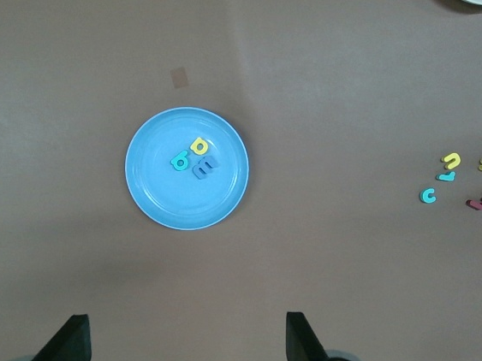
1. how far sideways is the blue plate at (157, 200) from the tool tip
left by 3.2 inches
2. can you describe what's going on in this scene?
a blue plate holding a few small colorful letters sits on a plain brownish-grey surface. more small letters are scattered near the right edge, and two dark gripper fingers show at the bottom.
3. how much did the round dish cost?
i can't tell its price from a photo.
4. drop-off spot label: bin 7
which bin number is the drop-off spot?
the drop-off spot is bin 7.
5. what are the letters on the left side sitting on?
they're sitting on a round blue plate.
